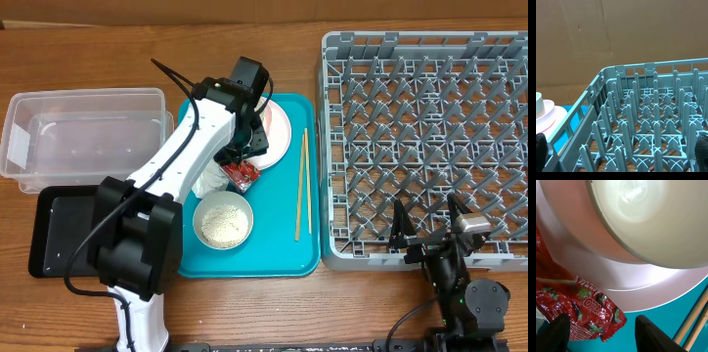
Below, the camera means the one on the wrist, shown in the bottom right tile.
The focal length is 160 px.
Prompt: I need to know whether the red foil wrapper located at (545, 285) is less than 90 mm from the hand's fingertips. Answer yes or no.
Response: Yes

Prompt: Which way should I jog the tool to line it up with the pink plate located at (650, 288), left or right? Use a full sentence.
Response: Relative to the end effector, the pink plate located at (650, 288) falls on the right.

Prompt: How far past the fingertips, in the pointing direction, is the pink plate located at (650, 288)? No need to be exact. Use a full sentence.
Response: Ignoring sideways offset, the pink plate located at (650, 288) is ahead of the fingertips along the gripper's pointing direction by 6 cm.

